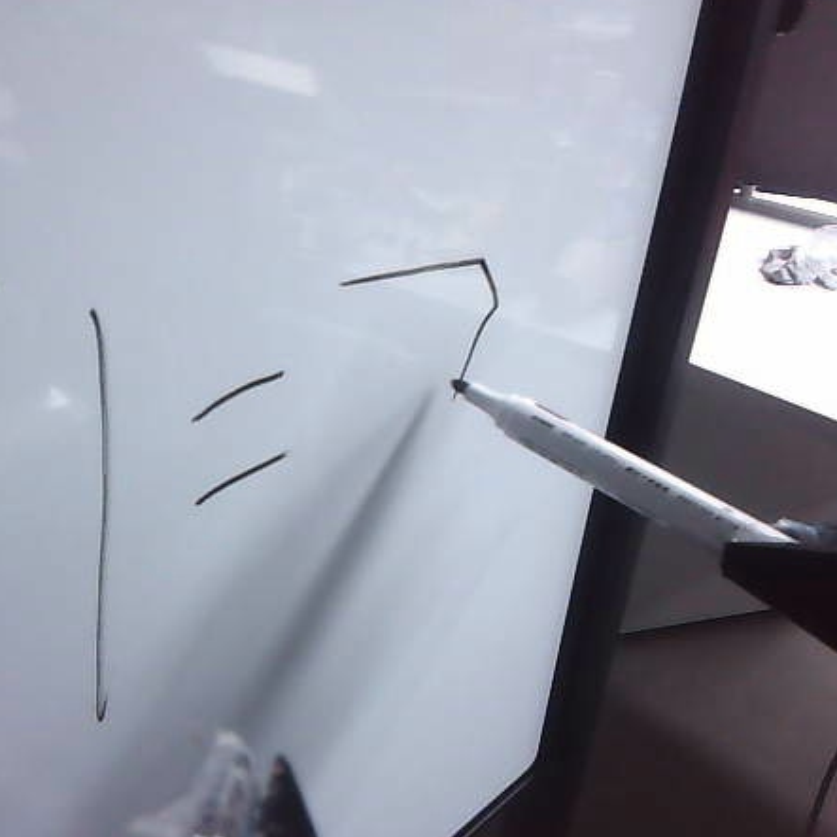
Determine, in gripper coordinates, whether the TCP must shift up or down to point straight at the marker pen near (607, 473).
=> It's down in the gripper's frame.
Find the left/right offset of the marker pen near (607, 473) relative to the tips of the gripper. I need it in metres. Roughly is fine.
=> 0.09m right or so.
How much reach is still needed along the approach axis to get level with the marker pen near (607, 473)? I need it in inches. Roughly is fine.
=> 7in more.
